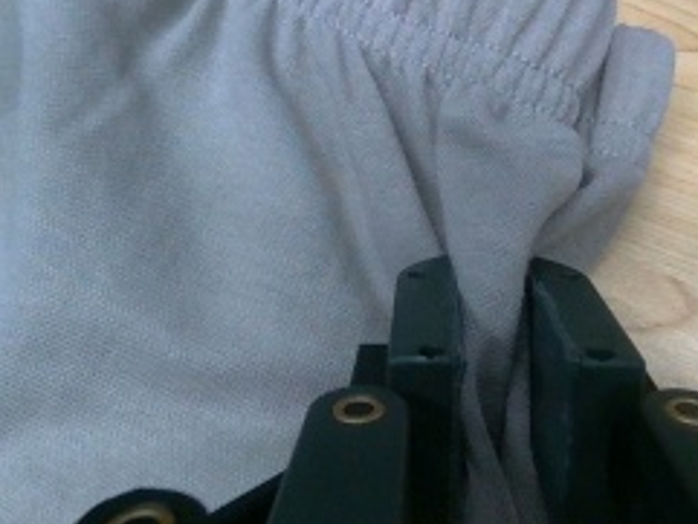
Prompt: Tell me if the waistband located at 421,13 is beyond 6.9 centimeters from the camera.
Response: Yes.

Prompt: Give me the range from the camera to the spot at 609,441.
Response: 6.9 centimeters.

Prompt: What's the depth to the grey cloth located at 172,256?
Response: 10.5 centimeters.

Prompt: does the camera sit more than 20 centimeters from the spot at 209,276
Response: No.

Prompt: Please tell me the depth of the spot at 94,68 as seen from the camera.
Response: 12.5 centimeters.

Prompt: The spot at 157,91 farther than the spot at 265,343 by?
Response: 2.9 centimeters.

